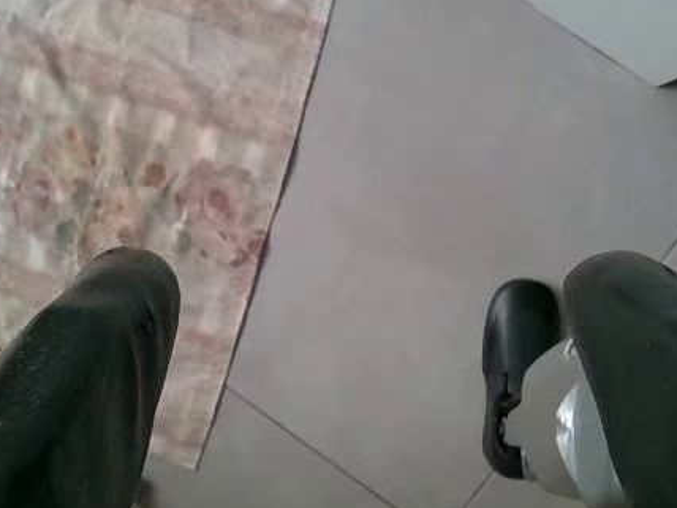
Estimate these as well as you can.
[request] Give me the depth of the spot at pixel 128,208. Report lengths in metres. No need to be exact. Tell me briefly.
[reply] It's about 0.67 meters away.
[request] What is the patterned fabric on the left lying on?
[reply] The tiled floor
[request] So how far away from us is the spot at pixel 280,5 in this picture? Report lengths in metres. No need to be exact. Tell me briefly.
[reply] Depth: 0.63 meters.
[request] Work out how far the floral mat at pixel 127,92 is from the camera's viewpoint. Report lengths in metres. No need to be exact. Tell me briefly.
[reply] The depth is 0.65 meters.
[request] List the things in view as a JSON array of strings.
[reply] ["floral cloth or mat", "tiled floor", "object with a black handle-like part and a silvery grey body", "corner of a pale object", "two dark gripper fingers"]
[request] What's the 3D distance the spot at pixel 261,231 to the floral mat at pixel 127,92? Report lengths in metres. No need to be exact. Tell me briefly.
[reply] Roughly 0.20 meters in a straight line.
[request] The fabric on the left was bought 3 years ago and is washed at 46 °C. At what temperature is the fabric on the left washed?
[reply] 46 °C
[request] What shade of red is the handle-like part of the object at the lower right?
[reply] It's black, not red.
